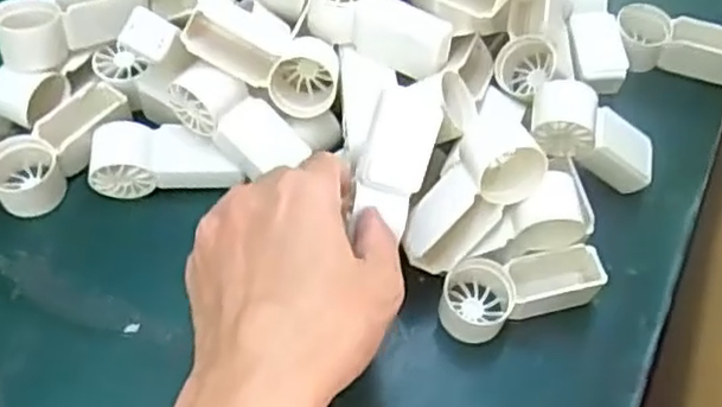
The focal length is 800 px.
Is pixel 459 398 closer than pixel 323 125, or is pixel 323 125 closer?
pixel 459 398

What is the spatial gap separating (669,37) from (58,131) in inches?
16.75

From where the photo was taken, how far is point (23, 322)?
468 millimetres

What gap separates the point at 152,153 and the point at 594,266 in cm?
27.4

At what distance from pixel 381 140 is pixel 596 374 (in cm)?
17.8

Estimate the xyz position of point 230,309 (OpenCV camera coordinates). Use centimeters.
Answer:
(-5.3, 4.3, 32.8)

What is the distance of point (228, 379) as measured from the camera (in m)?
0.310

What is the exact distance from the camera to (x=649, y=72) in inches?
23.00

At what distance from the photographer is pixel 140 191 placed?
19.76 inches

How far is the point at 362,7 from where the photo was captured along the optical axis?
0.480 metres

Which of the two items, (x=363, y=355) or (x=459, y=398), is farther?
(x=459, y=398)

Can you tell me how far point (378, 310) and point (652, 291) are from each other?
0.691ft

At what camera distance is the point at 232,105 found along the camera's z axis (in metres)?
0.478

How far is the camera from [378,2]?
18.87 inches

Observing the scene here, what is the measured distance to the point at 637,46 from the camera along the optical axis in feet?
1.899

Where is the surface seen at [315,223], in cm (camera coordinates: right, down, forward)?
(-1.9, 0.8, 34.0)

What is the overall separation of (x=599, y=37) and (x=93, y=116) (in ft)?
1.151

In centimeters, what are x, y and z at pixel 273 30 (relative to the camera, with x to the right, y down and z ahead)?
(-5.4, -10.7, 49.2)

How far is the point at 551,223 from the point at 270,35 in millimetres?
204

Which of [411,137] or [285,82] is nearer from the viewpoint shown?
[411,137]

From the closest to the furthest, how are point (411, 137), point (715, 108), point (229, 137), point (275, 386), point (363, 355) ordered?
point (275, 386) < point (363, 355) < point (411, 137) < point (229, 137) < point (715, 108)

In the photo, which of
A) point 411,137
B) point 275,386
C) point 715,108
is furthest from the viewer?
point 715,108

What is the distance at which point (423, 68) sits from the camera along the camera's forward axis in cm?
47.5
